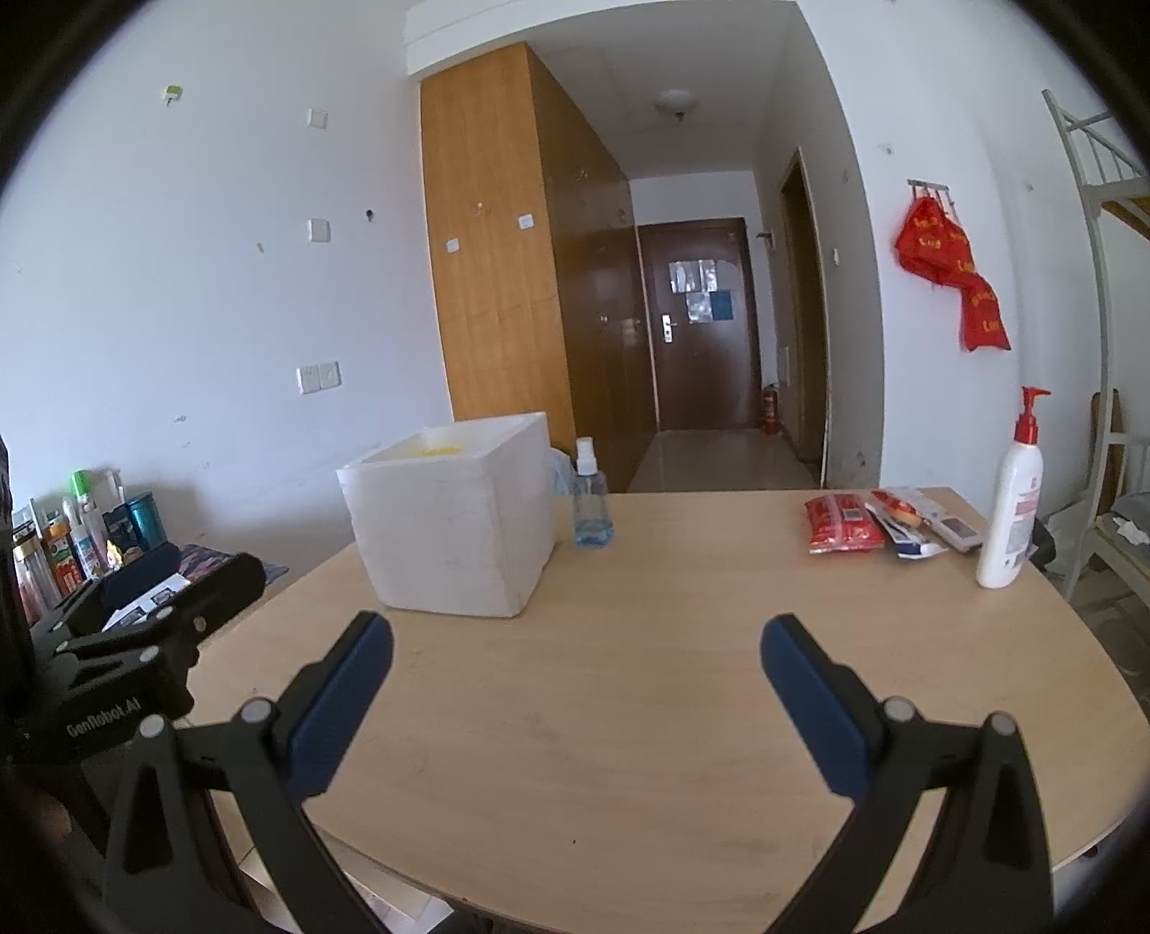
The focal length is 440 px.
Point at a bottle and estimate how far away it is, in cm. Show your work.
Position in the image: (593, 520)
Endpoints: (587, 436), (595, 546)
Apparent size = √((595 − 587)² + (546 − 436)²) = 110 px
Physical size ≈ 12.8 cm
Depth = focal length × physical size ÷ apparent size = 440 × 12.8 ÷ 110 = 51.2 cm
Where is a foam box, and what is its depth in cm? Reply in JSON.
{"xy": [453, 514], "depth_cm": 36.4}
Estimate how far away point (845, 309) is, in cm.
160.1
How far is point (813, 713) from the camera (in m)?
0.073
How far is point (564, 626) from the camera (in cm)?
37.5
